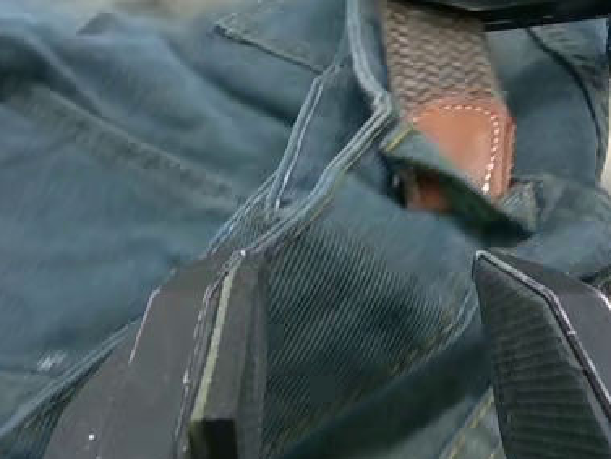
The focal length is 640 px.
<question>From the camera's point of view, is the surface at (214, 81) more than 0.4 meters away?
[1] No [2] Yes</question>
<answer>1</answer>
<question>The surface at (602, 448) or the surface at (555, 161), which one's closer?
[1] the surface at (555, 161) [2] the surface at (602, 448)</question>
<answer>2</answer>
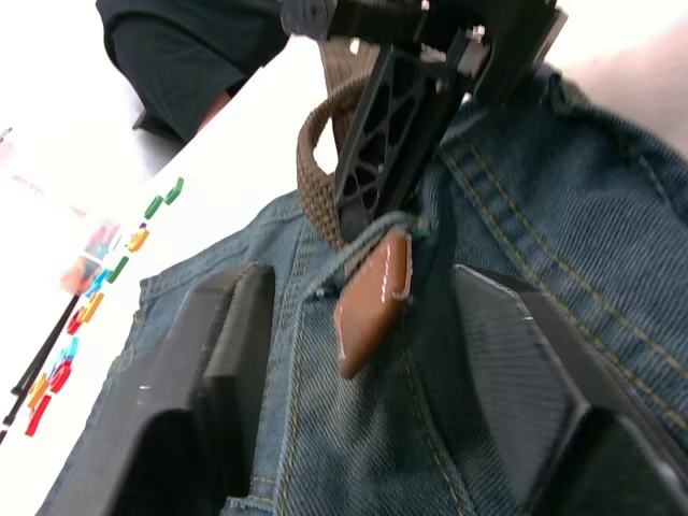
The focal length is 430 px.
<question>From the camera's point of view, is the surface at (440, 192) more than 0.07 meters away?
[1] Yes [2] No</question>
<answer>1</answer>
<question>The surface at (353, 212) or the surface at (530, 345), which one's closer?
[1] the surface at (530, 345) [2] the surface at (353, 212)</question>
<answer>1</answer>
